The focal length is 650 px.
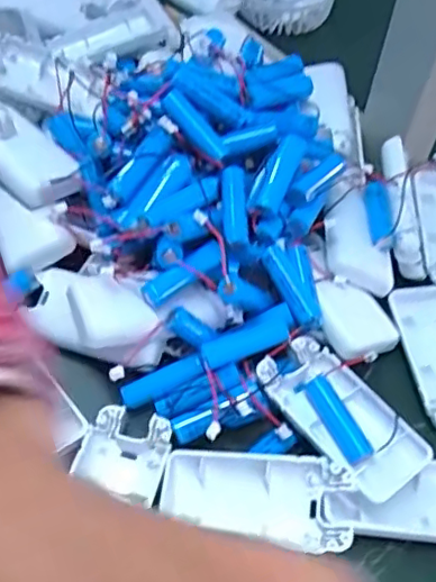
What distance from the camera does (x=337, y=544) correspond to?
0.288 m

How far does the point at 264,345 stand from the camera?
349 mm

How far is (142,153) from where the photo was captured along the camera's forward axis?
36.4 centimetres

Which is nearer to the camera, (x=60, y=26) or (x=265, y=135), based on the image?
(x=265, y=135)

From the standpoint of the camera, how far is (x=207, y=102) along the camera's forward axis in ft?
1.288

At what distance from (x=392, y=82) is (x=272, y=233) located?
0.134 meters

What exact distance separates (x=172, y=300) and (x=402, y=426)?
0.136 metres

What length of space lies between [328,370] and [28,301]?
176mm

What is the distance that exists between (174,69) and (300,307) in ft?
0.517

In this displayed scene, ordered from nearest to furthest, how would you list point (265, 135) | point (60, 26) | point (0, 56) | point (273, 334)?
1. point (273, 334)
2. point (265, 135)
3. point (0, 56)
4. point (60, 26)

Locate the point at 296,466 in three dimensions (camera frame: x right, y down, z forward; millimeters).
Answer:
(38, 86, 312)

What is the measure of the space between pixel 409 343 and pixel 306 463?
11.5 centimetres

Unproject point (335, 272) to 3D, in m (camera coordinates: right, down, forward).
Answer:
(0.068, -0.010, 0.379)

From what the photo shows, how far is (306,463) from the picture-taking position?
31.1cm

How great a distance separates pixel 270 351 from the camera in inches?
13.81

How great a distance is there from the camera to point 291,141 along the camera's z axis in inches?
15.03

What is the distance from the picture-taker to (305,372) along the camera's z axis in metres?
0.351

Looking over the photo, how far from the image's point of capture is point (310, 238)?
1.339 ft

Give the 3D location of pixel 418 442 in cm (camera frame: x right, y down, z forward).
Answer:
(10.1, 7.6, 32.1)

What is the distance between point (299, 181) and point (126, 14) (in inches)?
8.49

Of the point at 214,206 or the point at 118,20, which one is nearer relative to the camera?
the point at 214,206

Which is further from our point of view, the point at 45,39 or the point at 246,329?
the point at 45,39

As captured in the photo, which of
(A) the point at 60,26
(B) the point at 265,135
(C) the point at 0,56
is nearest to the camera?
(B) the point at 265,135
